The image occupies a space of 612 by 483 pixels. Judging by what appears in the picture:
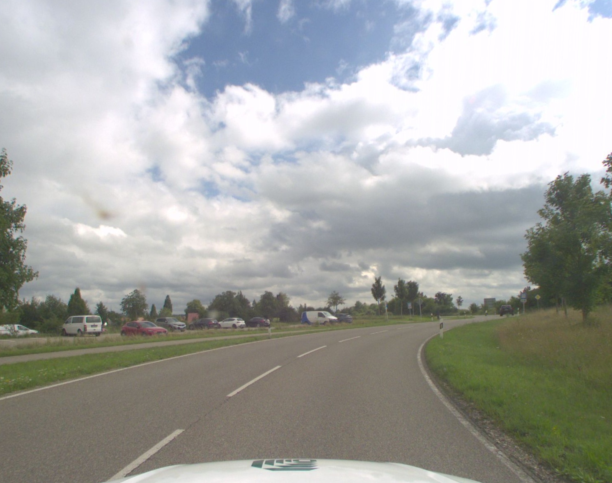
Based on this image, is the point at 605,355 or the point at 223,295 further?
the point at 223,295

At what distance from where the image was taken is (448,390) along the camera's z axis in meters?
7.56

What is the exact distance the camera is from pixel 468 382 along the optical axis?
746 cm

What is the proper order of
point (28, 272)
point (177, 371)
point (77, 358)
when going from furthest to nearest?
point (28, 272), point (77, 358), point (177, 371)

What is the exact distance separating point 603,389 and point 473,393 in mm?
2688

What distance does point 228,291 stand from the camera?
194 feet

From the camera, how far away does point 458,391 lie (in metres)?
7.43

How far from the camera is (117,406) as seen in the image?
566cm

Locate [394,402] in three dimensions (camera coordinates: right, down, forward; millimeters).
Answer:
(1461, 2639, 6389)

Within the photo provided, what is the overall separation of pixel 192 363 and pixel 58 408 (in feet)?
17.0

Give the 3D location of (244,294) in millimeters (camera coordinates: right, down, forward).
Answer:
(-11318, 9417, 70339)

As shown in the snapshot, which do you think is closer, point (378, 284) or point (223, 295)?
point (223, 295)

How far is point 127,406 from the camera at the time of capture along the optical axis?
578cm

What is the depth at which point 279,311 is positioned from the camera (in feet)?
234

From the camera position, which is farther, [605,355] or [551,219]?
[551,219]

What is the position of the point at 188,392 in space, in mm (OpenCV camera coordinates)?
(-2167, 2716, 6807)

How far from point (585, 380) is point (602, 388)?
121 cm

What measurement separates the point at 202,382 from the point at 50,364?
6763 millimetres

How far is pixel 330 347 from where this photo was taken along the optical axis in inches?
603

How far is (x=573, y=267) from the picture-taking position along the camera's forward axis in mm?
19917

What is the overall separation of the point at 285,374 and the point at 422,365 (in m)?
4.12

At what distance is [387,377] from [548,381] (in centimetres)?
329

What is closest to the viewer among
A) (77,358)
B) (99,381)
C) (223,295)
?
(99,381)
